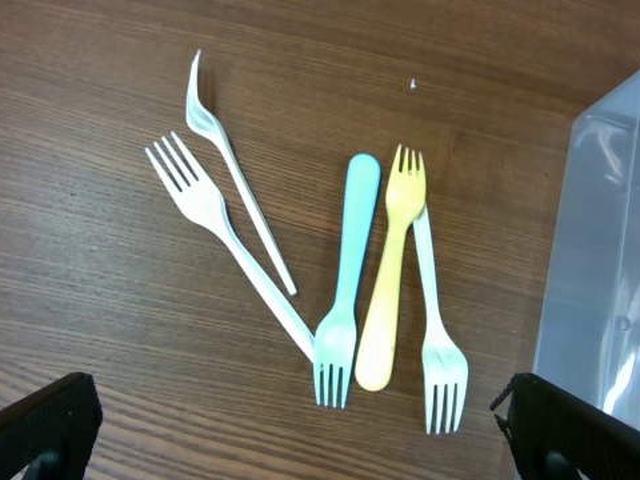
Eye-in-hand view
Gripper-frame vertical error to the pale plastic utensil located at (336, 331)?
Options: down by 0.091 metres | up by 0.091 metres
down by 0.091 metres
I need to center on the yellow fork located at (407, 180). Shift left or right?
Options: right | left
right
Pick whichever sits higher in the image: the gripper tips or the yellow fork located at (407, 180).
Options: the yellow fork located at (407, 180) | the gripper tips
the yellow fork located at (407, 180)
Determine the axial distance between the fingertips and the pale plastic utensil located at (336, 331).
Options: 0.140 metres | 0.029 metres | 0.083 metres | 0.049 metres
0.140 metres
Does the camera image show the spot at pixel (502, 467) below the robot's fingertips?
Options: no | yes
yes
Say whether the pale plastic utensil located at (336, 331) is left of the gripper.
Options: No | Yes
No
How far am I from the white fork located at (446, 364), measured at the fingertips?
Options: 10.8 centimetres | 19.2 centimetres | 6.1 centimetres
19.2 centimetres
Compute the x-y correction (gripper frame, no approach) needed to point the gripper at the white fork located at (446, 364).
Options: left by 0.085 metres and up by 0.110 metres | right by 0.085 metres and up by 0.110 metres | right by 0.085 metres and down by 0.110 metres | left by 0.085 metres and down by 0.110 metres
right by 0.085 metres and down by 0.110 metres
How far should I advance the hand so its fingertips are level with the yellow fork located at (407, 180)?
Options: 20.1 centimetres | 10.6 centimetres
20.1 centimetres
